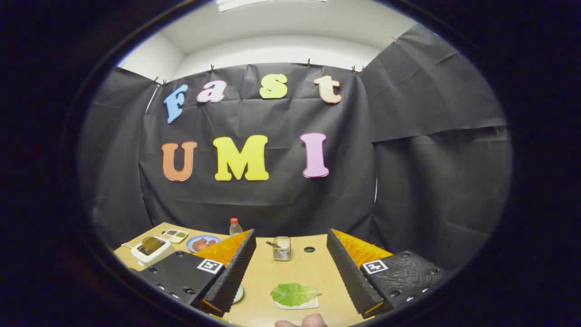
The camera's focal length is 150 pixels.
the red cap at pixel (234, 220) camera range ... 54 cm
real distance the red cap at pixel (234, 220) to point (245, 173) ... 40 cm
spatial distance point (331, 136) to the wooden table at pixel (313, 268) ... 84 cm
